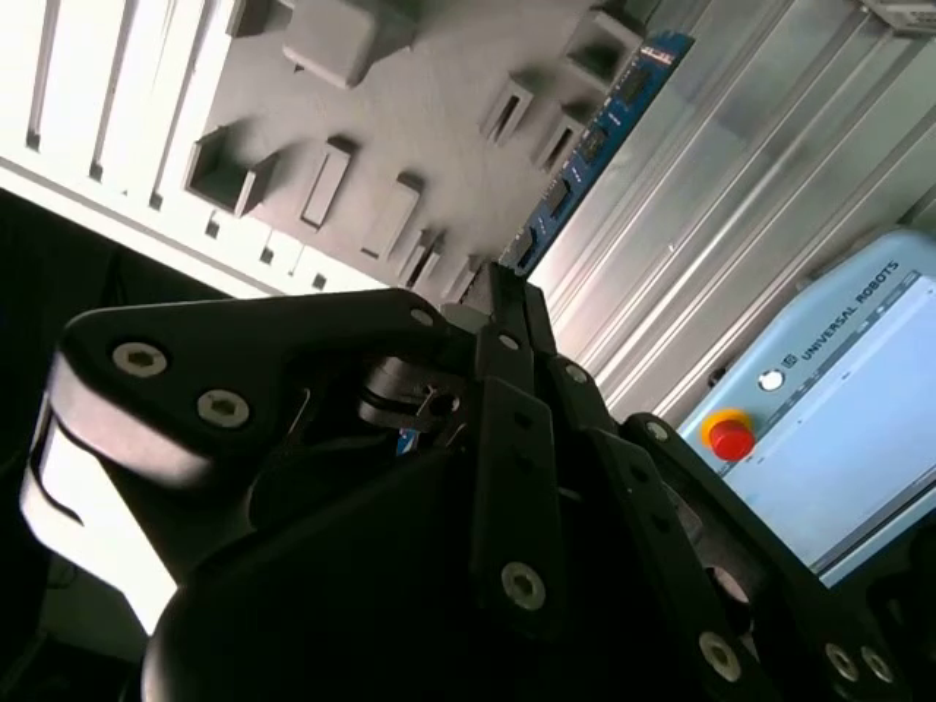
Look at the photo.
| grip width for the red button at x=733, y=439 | 3 centimeters |
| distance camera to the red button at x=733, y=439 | 40 centimeters |
